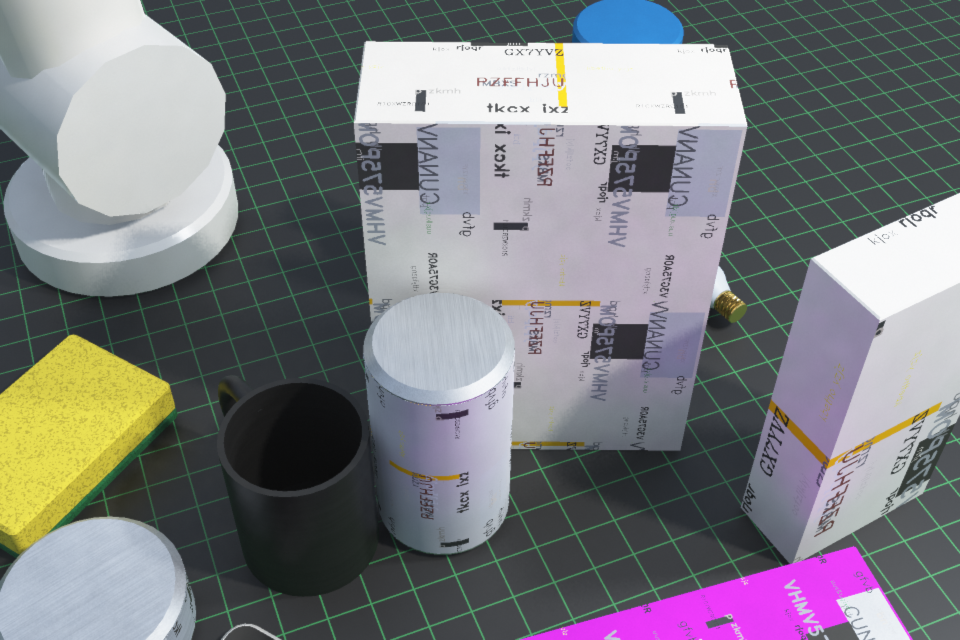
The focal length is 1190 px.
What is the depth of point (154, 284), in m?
0.702
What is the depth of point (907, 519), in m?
0.599
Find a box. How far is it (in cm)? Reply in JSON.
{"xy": [862, 384], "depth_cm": 48.4}
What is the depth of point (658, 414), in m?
0.606
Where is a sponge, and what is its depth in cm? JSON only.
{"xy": [71, 435], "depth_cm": 60.0}
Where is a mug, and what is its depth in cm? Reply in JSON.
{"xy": [295, 456], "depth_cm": 59.2}
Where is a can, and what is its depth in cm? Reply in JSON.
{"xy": [441, 420], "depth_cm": 50.4}
